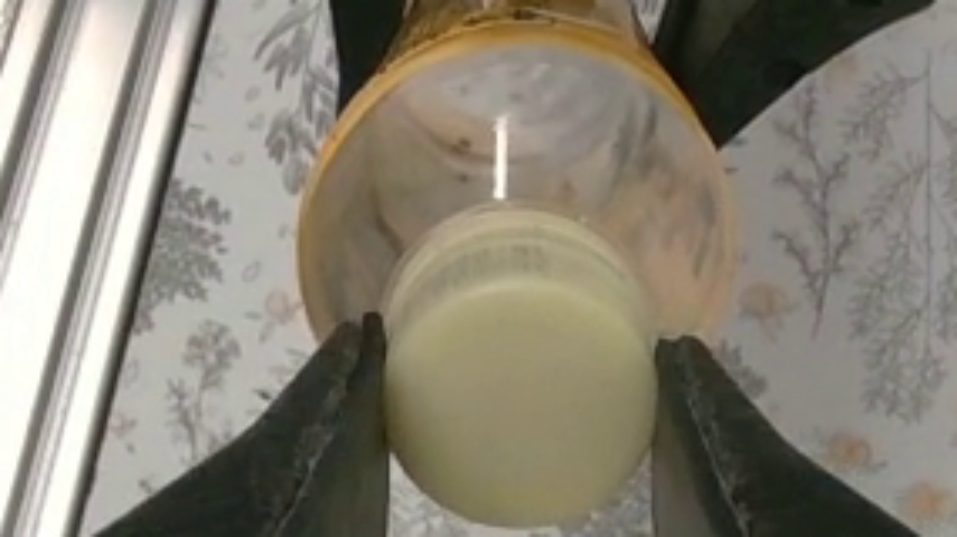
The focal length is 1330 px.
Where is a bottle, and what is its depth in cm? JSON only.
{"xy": [518, 196], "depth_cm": 16.4}
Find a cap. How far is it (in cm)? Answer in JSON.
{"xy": [518, 317], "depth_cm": 13.4}
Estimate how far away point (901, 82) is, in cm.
54.0
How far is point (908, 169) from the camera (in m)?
0.529
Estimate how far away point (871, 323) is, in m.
0.503
